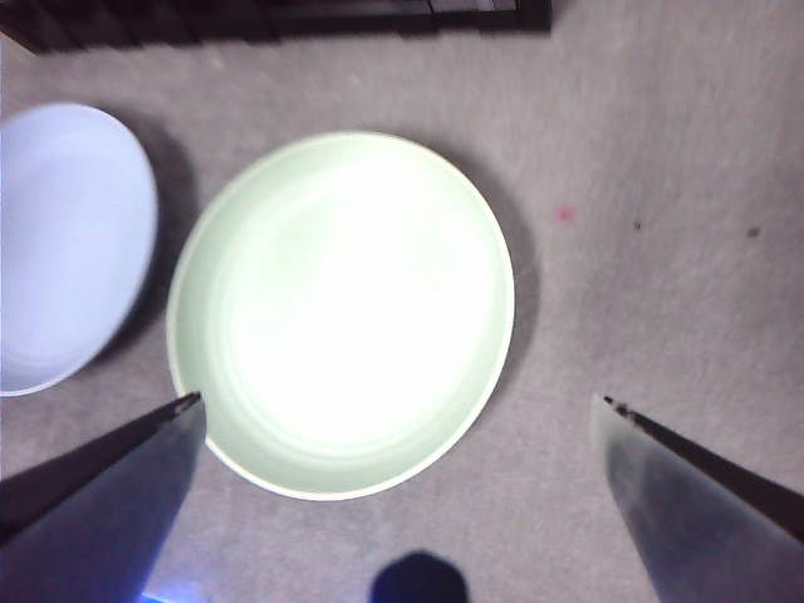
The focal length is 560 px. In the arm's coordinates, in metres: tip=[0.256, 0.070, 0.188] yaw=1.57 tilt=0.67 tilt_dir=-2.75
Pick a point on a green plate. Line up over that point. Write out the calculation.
Green plate: pixel (341, 313)
Where the gripper would land: (511, 440)
Error right in the image ≈ -0.096 m
Error up in the image ≈ 0.071 m
Image right, in the arm's axes = (cos(yaw), sin(yaw)) = (cos(1.57), sin(1.57)) = (0.001, 1.000)
Image up, in the arm's axes = (-sin(yaw), cos(yaw)) = (-1.000, 0.001)
Move = error right × image right + error up × image up = -0.096 × (0.001, 1.000) + 0.071 × (-1.000, 0.001) = (-0.071, -0.096) m
Goal = tip + move = (0.256, 0.070) + (-0.071, -0.096) = (0.185, -0.026) m
Distance to move = √((-0.071)² + (-0.096)²) = 0.119 m
Already lined up (within 0.02 m)? 0.119 ≥ 0.02, so no
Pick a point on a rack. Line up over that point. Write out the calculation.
Rack: pixel (277, 19)
Where the gripper would land: (511, 440)
Error right in the image ≈ -0.140 m
Error up in the image ≈ 0.261 m
Image right, in the arm's axes = (cos(yaw), sin(yaw)) = (cos(1.57), sin(1.57)) = (0.001, 1.000)
Image up, in the arm's axes = (-sin(yaw), cos(yaw)) = (-1.000, 0.001)
Move = error right × image right + error up × image up = -0.140 × (0.001, 1.000) + 0.261 × (-1.000, 0.001) = (-0.261, -0.140) m
Goal = tip + move = (0.256, 0.070) + (-0.261, -0.140) = (-0.005, -0.070) m
Distance to move = √((-0.261)² + (-0.140)²) = 0.296 m
Already lined up (within 0.02 m)? 0.296 ≥ 0.02, so no
